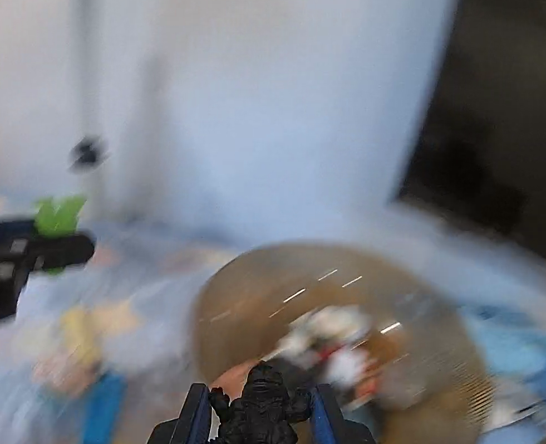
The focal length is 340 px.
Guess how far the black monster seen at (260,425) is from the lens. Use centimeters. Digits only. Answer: 10.3
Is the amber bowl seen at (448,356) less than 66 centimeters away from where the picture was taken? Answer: Yes.
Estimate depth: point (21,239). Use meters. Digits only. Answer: 0.127
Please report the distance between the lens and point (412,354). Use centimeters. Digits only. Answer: 32.4
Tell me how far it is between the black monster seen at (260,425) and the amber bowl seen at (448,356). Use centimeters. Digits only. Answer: 27.2
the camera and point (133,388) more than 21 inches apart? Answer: No.
